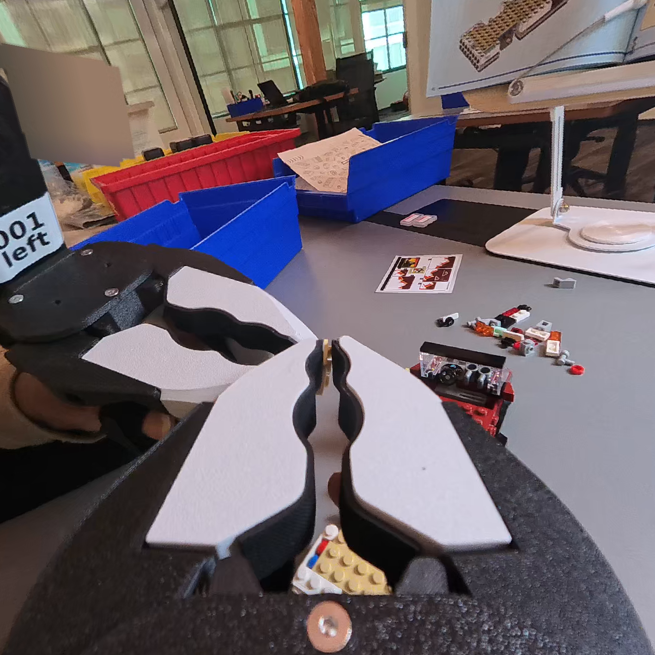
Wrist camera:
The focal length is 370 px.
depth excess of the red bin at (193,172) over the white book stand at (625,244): 0.37 metres
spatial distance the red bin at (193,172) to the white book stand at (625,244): 0.71 metres
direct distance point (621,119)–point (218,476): 2.14 metres
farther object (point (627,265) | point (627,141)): Point (627,141)
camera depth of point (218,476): 0.07 metres
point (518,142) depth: 1.72 metres
